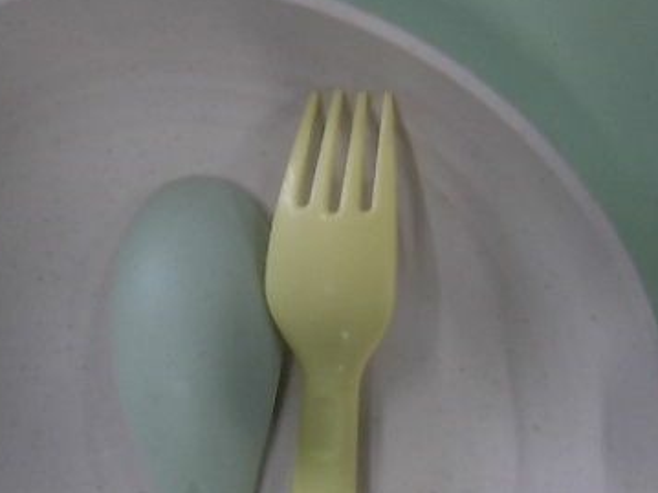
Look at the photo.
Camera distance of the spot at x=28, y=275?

That's 18.3 centimetres.

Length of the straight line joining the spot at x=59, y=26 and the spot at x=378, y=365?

Straight line: 9.4 centimetres.

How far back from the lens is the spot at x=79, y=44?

Maybe 16.5 centimetres.

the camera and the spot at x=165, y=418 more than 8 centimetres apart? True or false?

True

